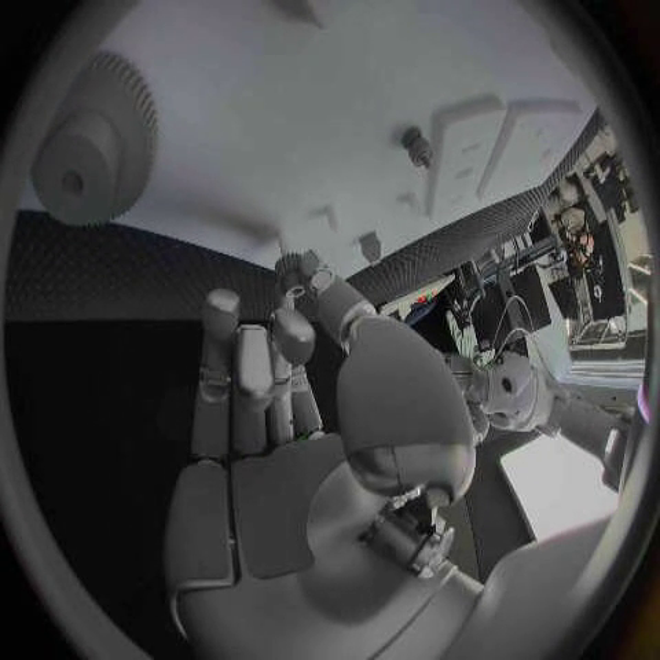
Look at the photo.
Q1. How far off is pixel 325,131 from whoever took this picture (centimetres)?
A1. around 7.0 cm

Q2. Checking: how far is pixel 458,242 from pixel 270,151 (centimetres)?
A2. around 37.0 cm

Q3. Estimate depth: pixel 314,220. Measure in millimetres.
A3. around 131 mm

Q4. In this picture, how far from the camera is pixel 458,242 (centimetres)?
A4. around 29.3 cm

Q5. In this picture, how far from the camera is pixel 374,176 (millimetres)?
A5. around 106 mm

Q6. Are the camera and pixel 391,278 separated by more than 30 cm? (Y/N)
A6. Y

